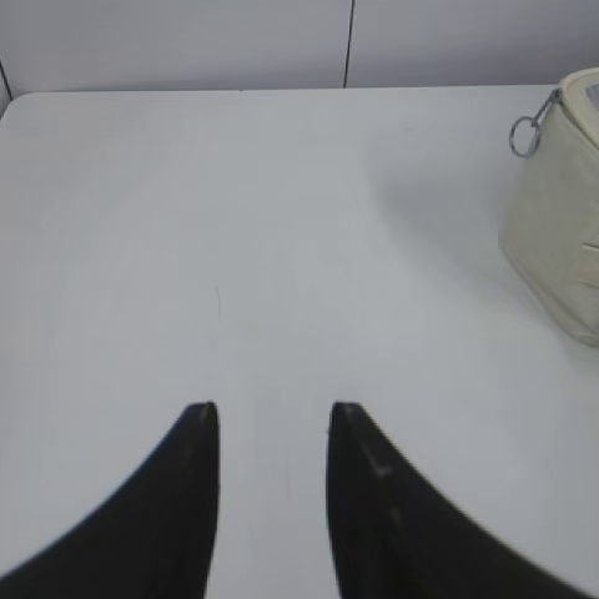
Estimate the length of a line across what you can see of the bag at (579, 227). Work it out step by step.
True span ≈ 19.4 cm
Endpoints: (579, 73), (579, 340)
Span in the image = 340 − 73 = 267 px
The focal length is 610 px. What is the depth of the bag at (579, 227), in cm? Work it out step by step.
Depth = focal length × true span ÷ span in the image = 610 × 19.4 ÷ 267 = 44.3 cm
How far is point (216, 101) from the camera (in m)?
0.750
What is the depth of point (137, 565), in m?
0.067
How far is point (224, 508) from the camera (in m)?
0.384
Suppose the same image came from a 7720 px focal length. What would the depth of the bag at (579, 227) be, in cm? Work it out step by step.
Depth = focal length × true span ÷ span in the image = 7720 × 19.4 ÷ 267 = 560.9 cm
